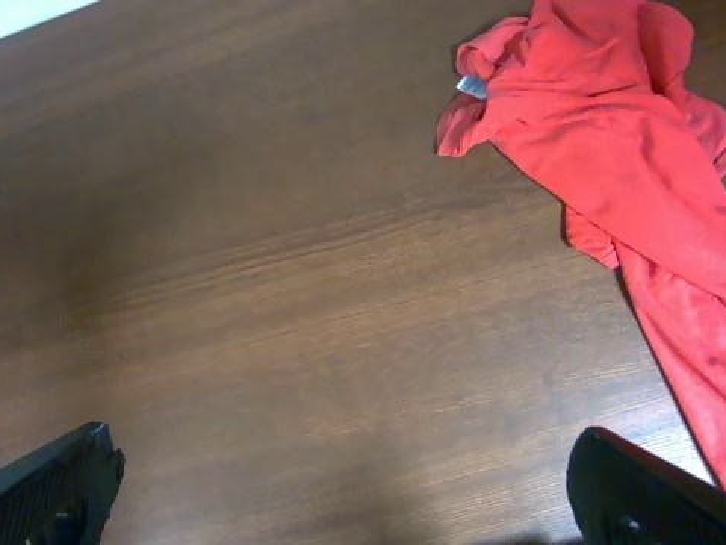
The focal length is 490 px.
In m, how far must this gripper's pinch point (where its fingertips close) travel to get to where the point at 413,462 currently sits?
0.39

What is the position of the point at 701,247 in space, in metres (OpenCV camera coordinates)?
(0.300, -0.022, 0.446)

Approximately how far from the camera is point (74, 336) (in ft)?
1.72

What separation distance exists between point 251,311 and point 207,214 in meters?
0.12

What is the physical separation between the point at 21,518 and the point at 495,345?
0.44 m

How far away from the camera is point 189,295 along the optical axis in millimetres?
517

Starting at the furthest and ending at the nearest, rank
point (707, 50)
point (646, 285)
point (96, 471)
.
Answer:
point (707, 50)
point (646, 285)
point (96, 471)

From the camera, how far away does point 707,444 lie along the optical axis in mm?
422

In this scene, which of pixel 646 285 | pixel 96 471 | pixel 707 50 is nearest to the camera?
pixel 96 471

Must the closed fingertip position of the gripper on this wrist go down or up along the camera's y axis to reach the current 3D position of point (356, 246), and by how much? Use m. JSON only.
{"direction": "up", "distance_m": 0.062}

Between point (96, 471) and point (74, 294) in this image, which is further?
point (74, 294)

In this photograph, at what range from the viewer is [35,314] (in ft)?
1.76

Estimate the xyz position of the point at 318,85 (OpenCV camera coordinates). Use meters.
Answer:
(-0.051, -0.212, 0.553)

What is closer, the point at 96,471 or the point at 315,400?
the point at 96,471

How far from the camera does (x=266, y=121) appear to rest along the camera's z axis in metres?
0.55

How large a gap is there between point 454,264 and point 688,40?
1.033 ft

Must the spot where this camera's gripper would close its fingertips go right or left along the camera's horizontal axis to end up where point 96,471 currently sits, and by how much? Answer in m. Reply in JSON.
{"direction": "left", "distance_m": 0.044}

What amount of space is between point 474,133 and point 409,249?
0.13 m

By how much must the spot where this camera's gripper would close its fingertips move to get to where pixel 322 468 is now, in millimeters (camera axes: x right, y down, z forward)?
(-34, 151, 367)

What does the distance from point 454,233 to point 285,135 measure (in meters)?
0.22

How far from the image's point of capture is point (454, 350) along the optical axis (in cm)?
47.0

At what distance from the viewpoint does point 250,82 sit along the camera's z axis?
56.6cm

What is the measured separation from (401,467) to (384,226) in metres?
0.23

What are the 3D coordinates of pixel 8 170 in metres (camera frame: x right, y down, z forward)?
(-0.440, -0.127, 0.584)

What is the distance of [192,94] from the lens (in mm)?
572

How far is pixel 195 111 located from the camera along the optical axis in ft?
1.86

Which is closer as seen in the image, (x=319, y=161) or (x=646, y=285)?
(x=646, y=285)
